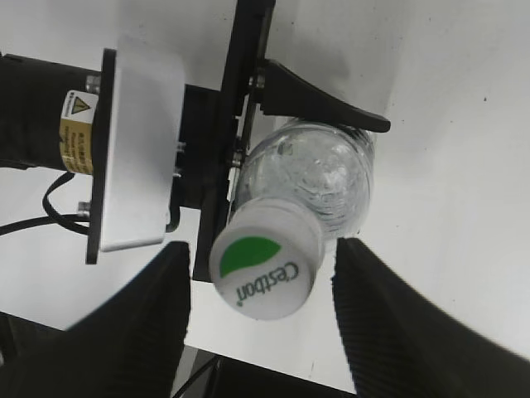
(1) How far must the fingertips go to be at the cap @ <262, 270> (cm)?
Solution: 0.1 centimeters
